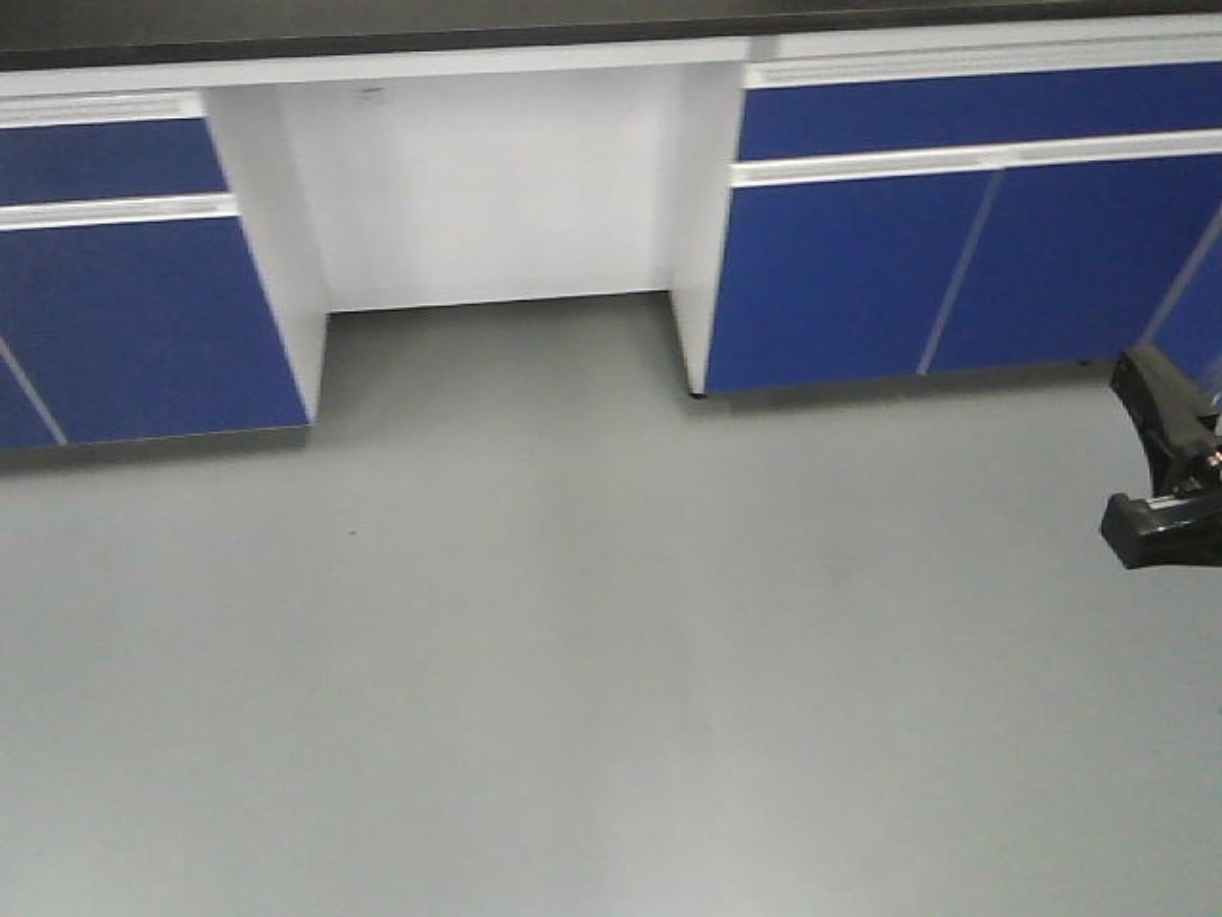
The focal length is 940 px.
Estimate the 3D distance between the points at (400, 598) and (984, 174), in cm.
108.2
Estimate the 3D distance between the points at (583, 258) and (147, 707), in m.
1.069
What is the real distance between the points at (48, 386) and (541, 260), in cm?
86.0
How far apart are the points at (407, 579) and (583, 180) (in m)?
0.765
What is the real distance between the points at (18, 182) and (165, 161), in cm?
18.1
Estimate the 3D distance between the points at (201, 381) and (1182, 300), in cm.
160.6
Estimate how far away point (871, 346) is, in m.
1.573
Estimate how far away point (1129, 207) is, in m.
1.412
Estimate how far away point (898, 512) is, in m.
1.575
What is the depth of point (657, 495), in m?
1.612
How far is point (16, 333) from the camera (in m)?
1.372
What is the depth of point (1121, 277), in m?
1.515
